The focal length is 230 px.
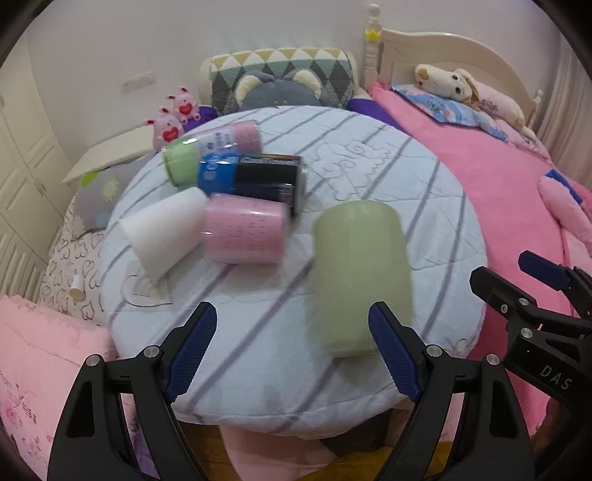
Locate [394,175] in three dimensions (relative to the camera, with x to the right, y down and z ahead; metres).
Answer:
(0.146, -0.096, 0.288)

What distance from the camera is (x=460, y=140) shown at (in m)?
0.661

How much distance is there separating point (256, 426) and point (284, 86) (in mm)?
989

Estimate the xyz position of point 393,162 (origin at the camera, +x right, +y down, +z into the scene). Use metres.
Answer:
(0.156, -0.124, 0.307)

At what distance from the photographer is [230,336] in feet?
0.564

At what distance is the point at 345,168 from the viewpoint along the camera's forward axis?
0.297 meters

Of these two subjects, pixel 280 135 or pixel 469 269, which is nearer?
pixel 469 269

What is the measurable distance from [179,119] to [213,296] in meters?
0.845

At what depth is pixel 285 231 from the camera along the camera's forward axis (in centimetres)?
19.9

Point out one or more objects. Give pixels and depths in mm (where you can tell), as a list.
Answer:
- pale green cup (360,273): 141 mm
- white cup (167,229): 176 mm
- pink cup (246,229): 179 mm
- clear pink-and-green tube (210,147)
- round quilted table (424,192): 266 mm
- black-and-blue can (258,177): 212 mm

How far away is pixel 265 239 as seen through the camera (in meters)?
0.182

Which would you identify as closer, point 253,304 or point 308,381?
point 308,381

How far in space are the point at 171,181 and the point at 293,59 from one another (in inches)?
36.61

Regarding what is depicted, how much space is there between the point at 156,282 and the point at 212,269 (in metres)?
0.057

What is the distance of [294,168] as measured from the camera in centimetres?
21.0

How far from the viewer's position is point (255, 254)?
18.8cm

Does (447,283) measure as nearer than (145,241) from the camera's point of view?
No

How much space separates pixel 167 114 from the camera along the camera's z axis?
0.556 meters
